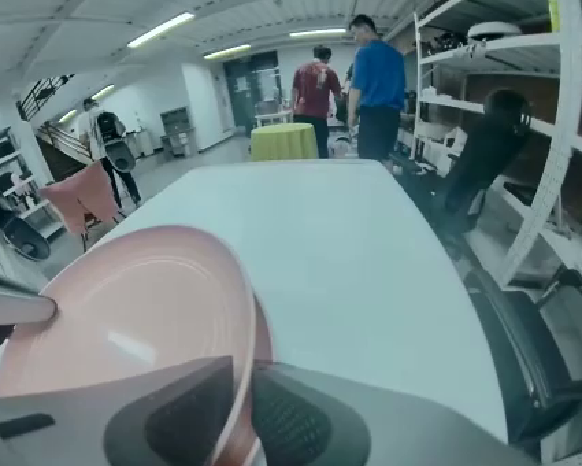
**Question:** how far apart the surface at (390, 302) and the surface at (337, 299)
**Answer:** Approximately 5.6 cm

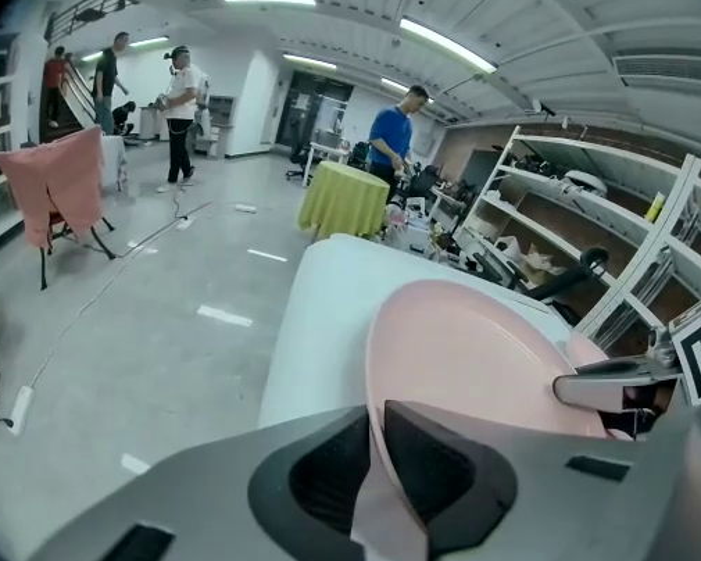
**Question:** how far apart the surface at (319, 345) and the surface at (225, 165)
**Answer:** Approximately 474.1 cm

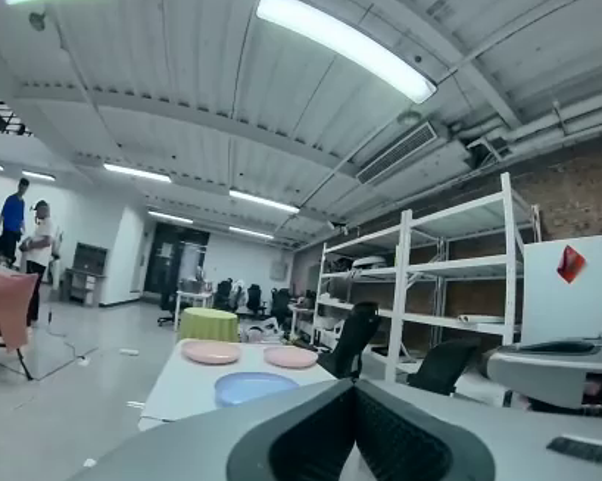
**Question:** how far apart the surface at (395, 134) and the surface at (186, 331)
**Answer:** Approximately 308.2 cm

